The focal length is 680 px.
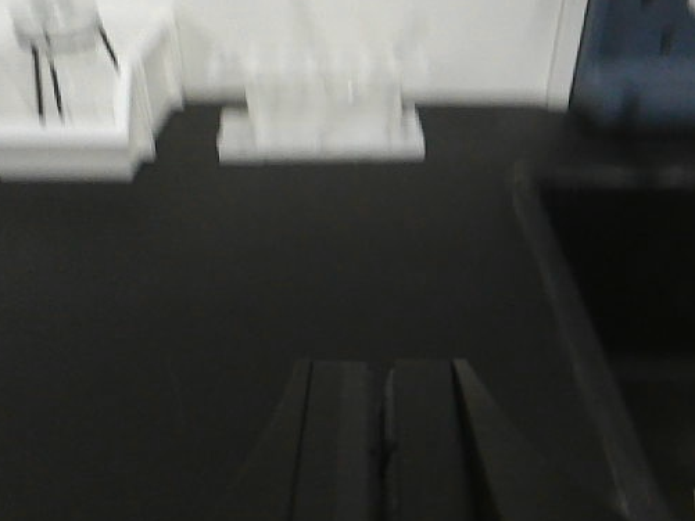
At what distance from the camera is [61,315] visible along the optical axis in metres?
0.53

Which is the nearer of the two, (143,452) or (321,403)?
(321,403)

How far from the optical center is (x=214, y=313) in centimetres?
53.1

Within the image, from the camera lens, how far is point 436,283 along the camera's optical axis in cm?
55.7

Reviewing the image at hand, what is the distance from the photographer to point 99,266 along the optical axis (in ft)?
1.91

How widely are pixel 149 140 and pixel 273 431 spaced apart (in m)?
0.67

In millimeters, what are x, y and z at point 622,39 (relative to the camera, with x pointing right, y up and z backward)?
(322, 260, -792)

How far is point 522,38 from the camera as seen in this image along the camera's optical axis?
821 millimetres

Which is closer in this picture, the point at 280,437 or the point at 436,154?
the point at 280,437

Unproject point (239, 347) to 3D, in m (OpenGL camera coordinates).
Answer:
(-0.076, -0.061, -0.501)

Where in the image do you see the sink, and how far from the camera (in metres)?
[687,336], 0.815 metres

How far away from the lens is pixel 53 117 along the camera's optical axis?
708mm

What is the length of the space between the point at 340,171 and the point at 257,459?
0.62 metres

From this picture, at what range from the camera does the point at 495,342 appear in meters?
0.50

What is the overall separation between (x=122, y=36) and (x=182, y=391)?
445 mm

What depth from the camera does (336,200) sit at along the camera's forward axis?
2.164ft

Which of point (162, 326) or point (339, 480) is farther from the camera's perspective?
point (162, 326)

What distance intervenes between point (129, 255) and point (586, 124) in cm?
52.4
